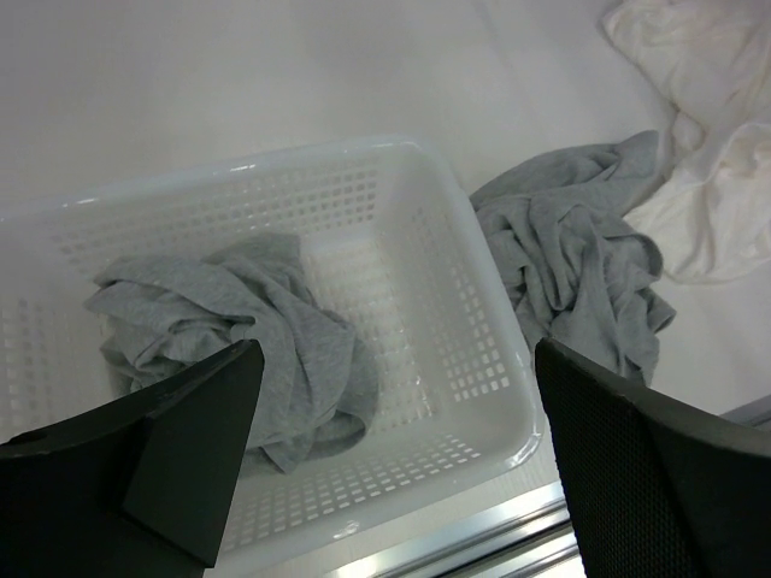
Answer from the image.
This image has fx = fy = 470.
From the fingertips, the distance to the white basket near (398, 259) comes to 29.3 centimeters.
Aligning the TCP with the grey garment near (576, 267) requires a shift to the right.
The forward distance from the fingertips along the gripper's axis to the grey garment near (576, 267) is 18.6 centimeters.
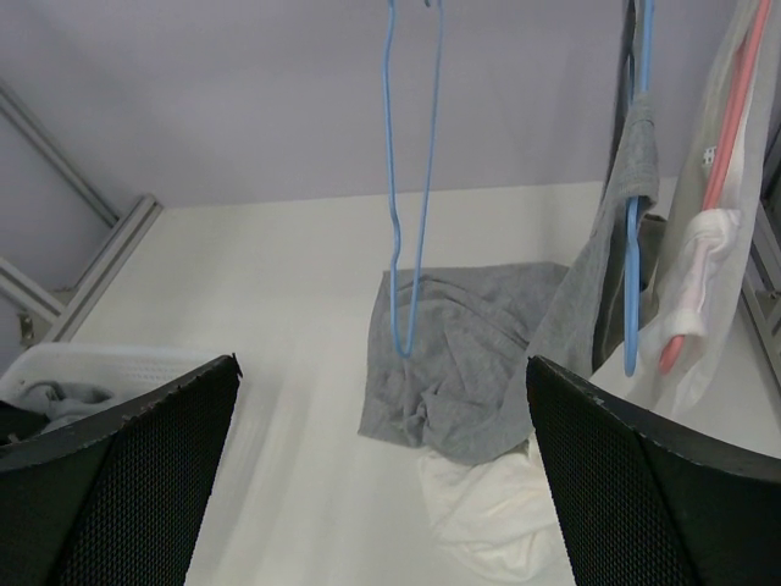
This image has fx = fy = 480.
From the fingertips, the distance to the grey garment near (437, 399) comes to 42.7 centimeters.
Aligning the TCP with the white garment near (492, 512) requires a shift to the right.
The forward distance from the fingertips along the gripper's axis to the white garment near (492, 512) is 5.0 centimeters.
